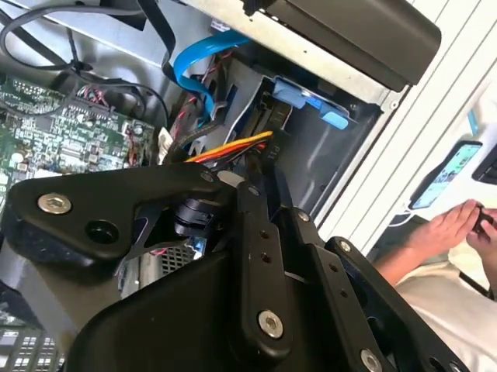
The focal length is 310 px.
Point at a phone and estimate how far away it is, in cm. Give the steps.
Position in the image: (448, 175)
Edges: (413, 209), (471, 140)
Apparent span = sqrt((471 - 413)^2 + (209 - 140)^2) = 90 px
Actual span: about 16.7 cm
Distance = focal length * actual span / apparent span = 310 * 16.7 / 90 = 57.5 cm
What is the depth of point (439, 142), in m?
0.434
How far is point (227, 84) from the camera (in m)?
0.199
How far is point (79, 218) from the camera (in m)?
0.068
